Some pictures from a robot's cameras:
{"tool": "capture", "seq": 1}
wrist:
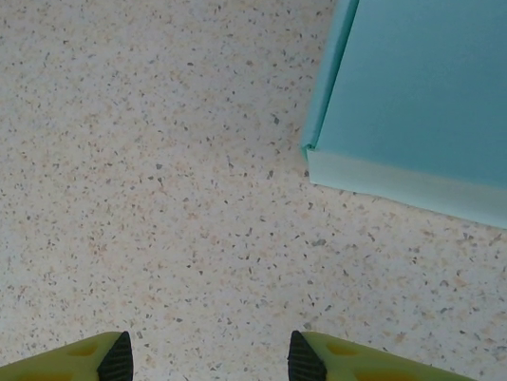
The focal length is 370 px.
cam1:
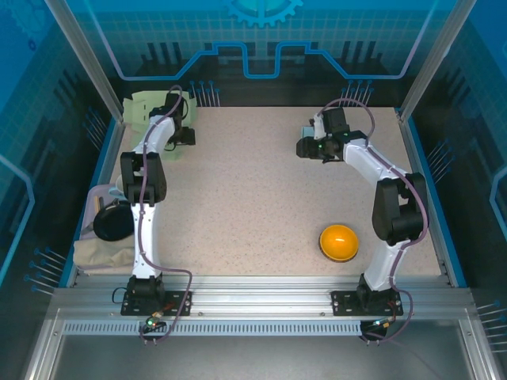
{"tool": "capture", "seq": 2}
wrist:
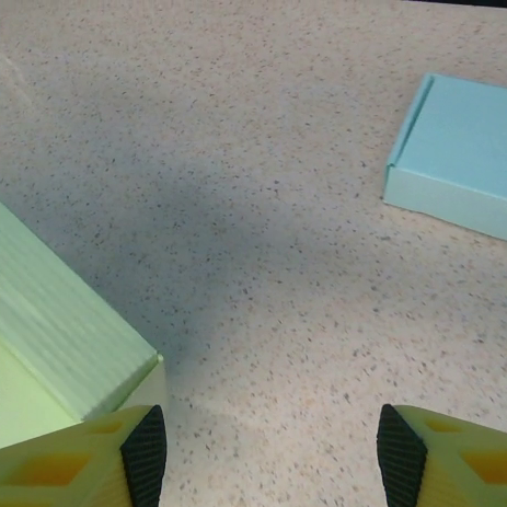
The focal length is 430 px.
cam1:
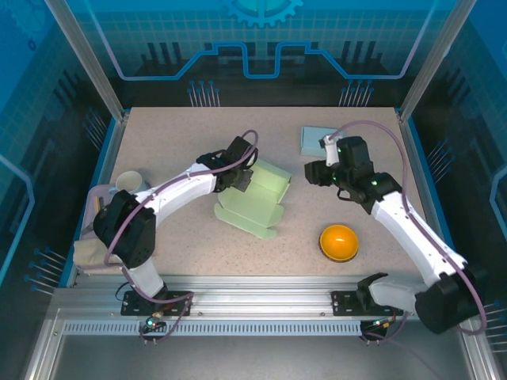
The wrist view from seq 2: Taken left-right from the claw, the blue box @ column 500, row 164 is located 17 centimetres right.
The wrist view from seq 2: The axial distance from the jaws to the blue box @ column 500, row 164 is 24 centimetres.
